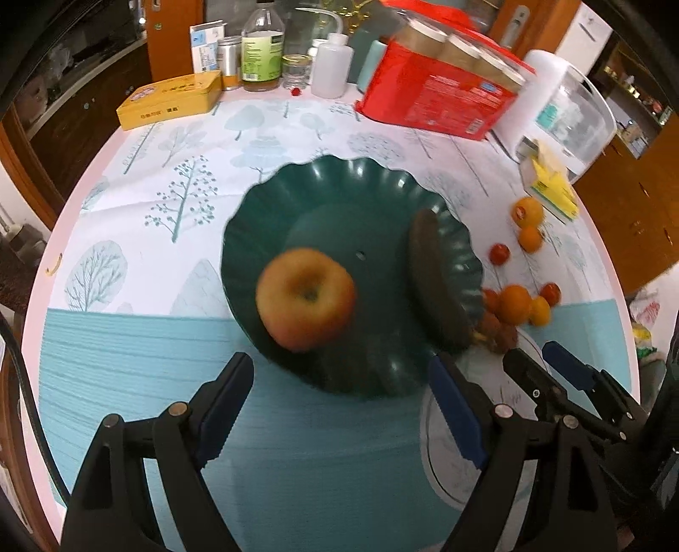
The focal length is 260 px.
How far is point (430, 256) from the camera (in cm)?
21.7
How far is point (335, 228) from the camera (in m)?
0.247
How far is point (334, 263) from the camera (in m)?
0.169
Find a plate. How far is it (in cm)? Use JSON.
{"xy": [352, 209], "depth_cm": 26.1}
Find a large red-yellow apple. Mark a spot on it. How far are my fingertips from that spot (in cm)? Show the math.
Where the fingertips would meet: pixel (337, 356), depth ≈ 13.1 cm
Large red-yellow apple: pixel (305, 297), depth ≈ 15.7 cm
Ahead = object depth - fingertip depth = 15.7 - 13.1 = 2.6 cm
Right of the fingertips ≈ -1.9 cm
Down from the fingertips ≈ -2.9 cm
Straight-line distance = sqrt(ahead^2 + right^2 + down^2) = sqrt(2.6^2 + (-1.9)^2 + (-2.9)^2) = 4.3 cm
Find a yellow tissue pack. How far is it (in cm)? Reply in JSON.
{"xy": [189, 94], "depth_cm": 27.5}
